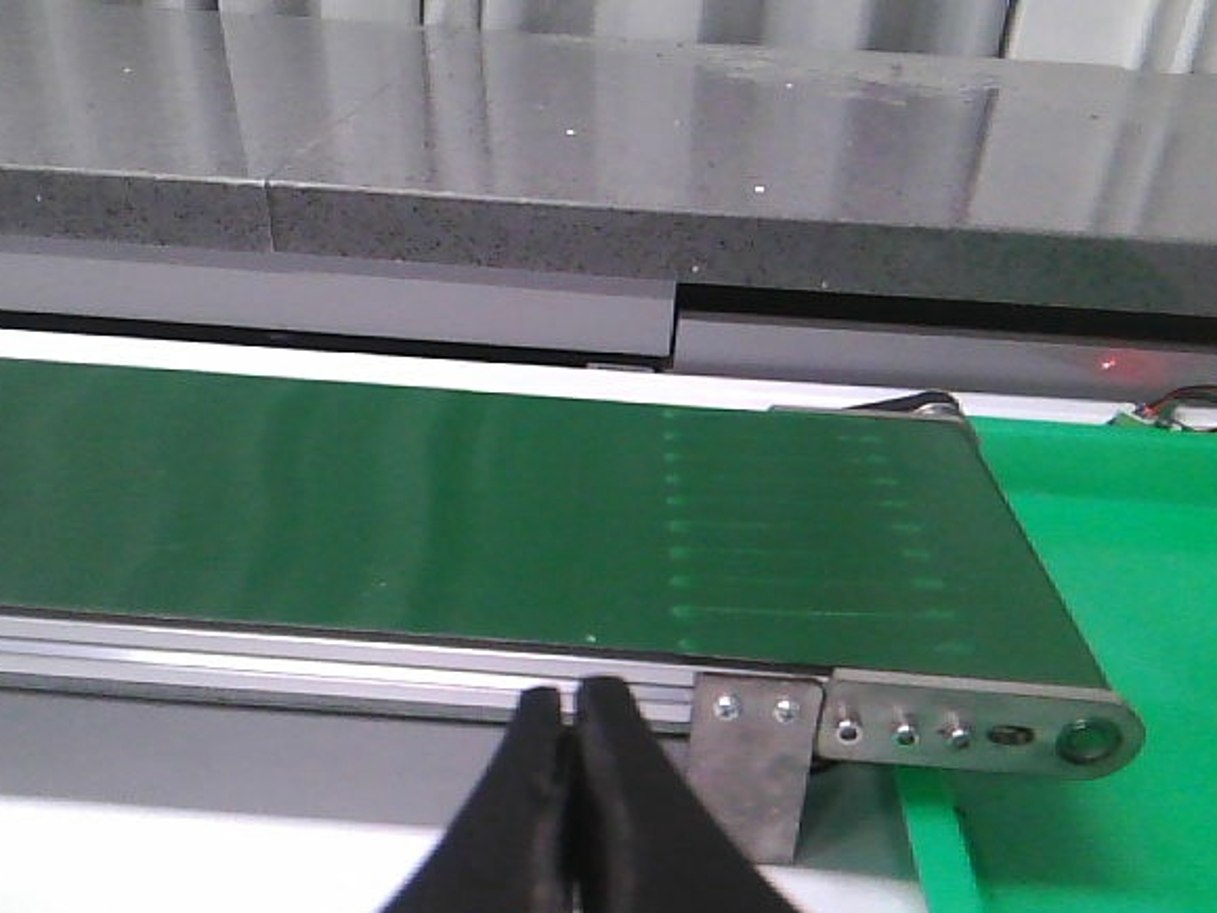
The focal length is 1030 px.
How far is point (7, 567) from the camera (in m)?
0.292
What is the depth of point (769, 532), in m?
0.324
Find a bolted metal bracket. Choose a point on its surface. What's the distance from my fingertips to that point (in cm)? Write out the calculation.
Where the fingertips would meet: at (592, 763), depth ~ 11.7 cm
Bolted metal bracket: at (752, 725), depth ~ 27.6 cm
Ahead = object depth - fingertip depth = 27.6 - 11.7 = 15.9 cm
Right of the fingertips ~ 4.7 cm
Down from the fingertips ~ 3.3 cm
Distance = sqrt(ahead**2 + right**2 + down**2) = sqrt(15.9**2 + 4.7**2 + 3.3**2) = 16.9 cm
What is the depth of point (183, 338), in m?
0.600
